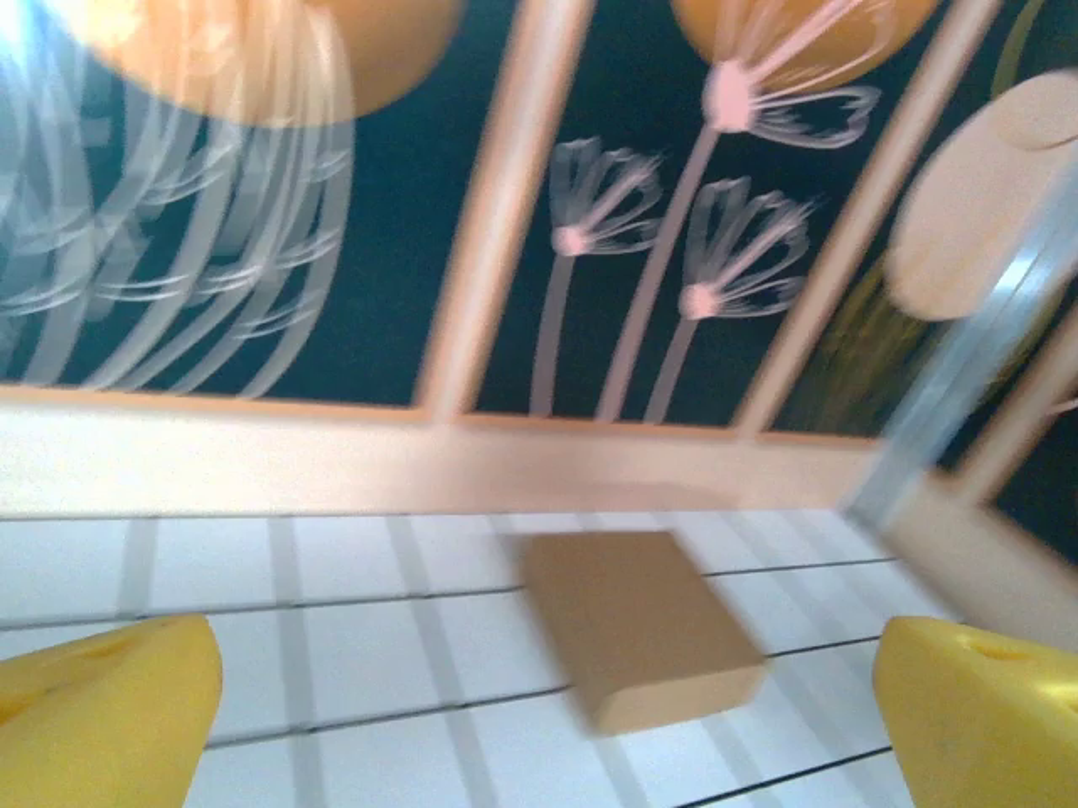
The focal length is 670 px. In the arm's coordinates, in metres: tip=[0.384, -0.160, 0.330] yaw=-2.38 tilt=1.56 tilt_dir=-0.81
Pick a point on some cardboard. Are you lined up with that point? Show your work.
Cardboard: at (652, 652)
Where the gripper would land if lowered vertically: below the image
Gap right in the image ~ 0.170 m
Gap up in the image ~ 0.287 m
Image right, in the arm's axes = (cos(yaw), sin(yaw)) = (cos(-2.38), sin(-2.38)) = (-0.724, -0.690)
Image up, in the arm's axes = (-sin(yaw), cos(yaw)) = (0.690, -0.724)
Move = gap right * image right + gap up * image up = 0.170 * (-0.724, -0.690) + 0.287 * (0.690, -0.724) = (0.075, -0.325) m
Goal = tip + move = (0.384, -0.160) + (0.075, -0.325) = (0.459, -0.485) m
Distance to move = sqrt(0.075**2 + (-0.325)**2) = 0.334 m
Lined up (within 0.02 m)? 0.334 >= 0.02, so no
